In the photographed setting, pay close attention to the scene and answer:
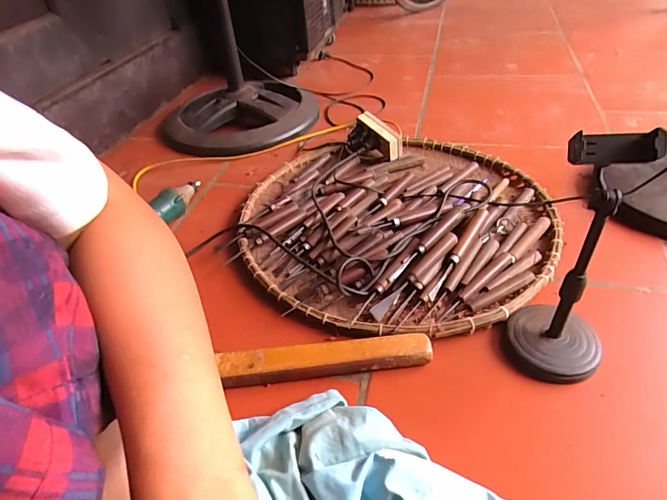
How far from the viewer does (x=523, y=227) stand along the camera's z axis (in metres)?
0.713

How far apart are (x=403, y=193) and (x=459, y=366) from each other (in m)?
0.364

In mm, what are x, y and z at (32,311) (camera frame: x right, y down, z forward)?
(-128, 26, 181)

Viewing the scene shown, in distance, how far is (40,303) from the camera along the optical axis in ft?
0.605

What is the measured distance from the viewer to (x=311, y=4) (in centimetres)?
124.6

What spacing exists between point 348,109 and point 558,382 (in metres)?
0.873

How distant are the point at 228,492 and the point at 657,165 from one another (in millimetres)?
836

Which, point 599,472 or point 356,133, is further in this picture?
point 356,133

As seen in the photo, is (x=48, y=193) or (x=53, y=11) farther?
(x=53, y=11)

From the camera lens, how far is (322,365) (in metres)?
0.530

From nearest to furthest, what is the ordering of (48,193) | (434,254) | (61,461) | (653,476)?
1. (61,461)
2. (48,193)
3. (653,476)
4. (434,254)

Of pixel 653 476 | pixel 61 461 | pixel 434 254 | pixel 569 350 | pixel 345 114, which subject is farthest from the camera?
pixel 345 114

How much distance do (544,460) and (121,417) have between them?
16.74 inches

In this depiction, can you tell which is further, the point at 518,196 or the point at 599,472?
the point at 518,196

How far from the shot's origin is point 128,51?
113.2cm

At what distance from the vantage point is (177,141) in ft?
3.341

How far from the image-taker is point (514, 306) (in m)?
0.582

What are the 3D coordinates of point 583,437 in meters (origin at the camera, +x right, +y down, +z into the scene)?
(0.266, 0.200, 0.462)

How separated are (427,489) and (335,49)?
59.25 inches

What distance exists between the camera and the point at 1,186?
0.594 feet

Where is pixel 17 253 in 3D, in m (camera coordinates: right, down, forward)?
(-0.129, 0.001, 0.175)

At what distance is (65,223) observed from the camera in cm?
19.6

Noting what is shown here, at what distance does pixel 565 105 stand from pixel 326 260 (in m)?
0.769
